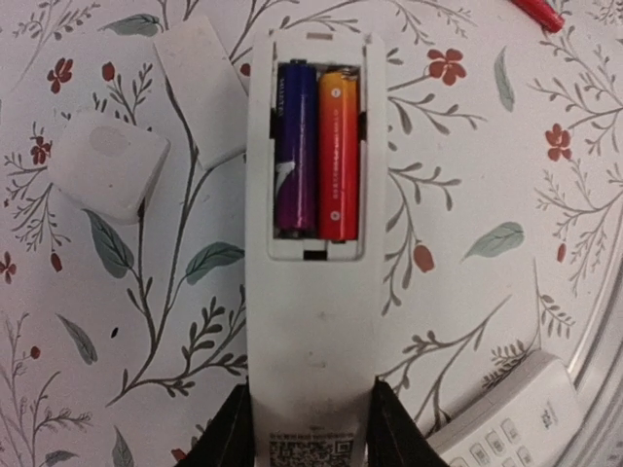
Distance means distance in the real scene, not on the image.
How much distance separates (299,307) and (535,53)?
15.4 cm

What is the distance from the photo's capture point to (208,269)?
0.374 feet

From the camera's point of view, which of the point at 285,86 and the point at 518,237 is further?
the point at 518,237

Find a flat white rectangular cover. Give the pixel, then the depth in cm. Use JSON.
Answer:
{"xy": [201, 92], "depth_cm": 11.0}

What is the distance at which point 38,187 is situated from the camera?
111 millimetres

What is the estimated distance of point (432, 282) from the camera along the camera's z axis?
11.6 cm

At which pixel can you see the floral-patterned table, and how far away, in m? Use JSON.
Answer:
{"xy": [468, 127], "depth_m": 0.116}

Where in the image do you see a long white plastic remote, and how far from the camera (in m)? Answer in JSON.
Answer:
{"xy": [311, 331], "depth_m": 0.082}

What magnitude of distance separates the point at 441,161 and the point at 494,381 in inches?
3.78

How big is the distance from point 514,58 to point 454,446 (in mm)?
165

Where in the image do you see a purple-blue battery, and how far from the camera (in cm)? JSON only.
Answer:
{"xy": [294, 146], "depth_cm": 7.9}

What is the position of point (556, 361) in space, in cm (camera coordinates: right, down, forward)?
(10.3, 5.5, 10.4)

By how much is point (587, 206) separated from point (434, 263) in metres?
0.088

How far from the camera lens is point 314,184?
8.2 centimetres

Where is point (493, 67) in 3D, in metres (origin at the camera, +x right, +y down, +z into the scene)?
(0.079, -0.069, 0.116)

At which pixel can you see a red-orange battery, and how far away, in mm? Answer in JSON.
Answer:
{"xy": [338, 154], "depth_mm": 80}

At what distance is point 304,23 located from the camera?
0.113m

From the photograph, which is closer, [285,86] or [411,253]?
[285,86]

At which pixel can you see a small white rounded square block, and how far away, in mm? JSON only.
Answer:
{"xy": [107, 163], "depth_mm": 106}

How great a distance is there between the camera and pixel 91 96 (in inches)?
4.37

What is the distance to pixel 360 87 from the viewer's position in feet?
0.262

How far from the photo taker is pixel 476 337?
0.117 metres
